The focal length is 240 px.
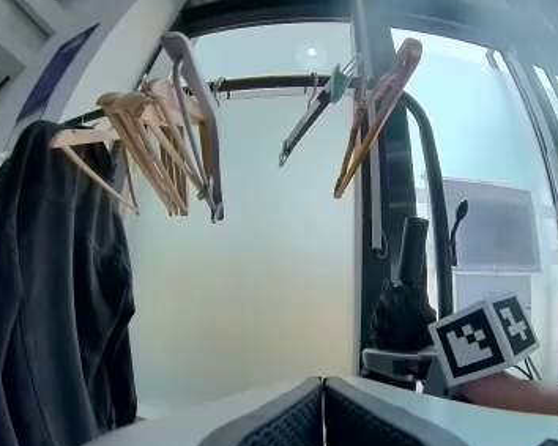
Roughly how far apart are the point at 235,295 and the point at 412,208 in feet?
1.91

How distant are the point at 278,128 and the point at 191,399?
0.94m

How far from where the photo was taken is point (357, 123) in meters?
0.43

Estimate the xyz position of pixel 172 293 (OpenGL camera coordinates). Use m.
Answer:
(-0.346, -0.217, -0.724)

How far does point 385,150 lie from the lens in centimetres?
63.7

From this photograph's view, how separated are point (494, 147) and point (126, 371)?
4.580 ft

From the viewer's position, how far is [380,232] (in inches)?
21.80

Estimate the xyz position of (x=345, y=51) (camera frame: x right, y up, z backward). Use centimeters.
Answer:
(27.0, 78.4, -95.1)

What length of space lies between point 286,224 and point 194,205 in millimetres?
321

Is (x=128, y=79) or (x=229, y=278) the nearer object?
(x=229, y=278)

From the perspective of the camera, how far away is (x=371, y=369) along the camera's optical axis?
0.25m

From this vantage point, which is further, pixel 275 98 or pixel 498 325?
pixel 275 98

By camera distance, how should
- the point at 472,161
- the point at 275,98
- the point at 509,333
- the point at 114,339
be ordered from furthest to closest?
1. the point at 275,98
2. the point at 472,161
3. the point at 114,339
4. the point at 509,333

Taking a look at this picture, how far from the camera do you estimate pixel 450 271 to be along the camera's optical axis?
29.4 cm

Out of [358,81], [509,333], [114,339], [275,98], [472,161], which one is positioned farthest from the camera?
[275,98]

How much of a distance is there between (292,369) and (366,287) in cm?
31.5

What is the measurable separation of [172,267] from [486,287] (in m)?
0.98

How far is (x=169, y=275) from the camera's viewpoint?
745mm

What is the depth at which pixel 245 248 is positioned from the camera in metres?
0.72

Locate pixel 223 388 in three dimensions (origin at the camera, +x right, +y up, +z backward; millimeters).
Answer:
(-184, -484, -606)

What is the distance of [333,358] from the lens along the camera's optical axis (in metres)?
0.57

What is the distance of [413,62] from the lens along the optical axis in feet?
0.66

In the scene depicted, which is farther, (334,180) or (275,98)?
(275,98)
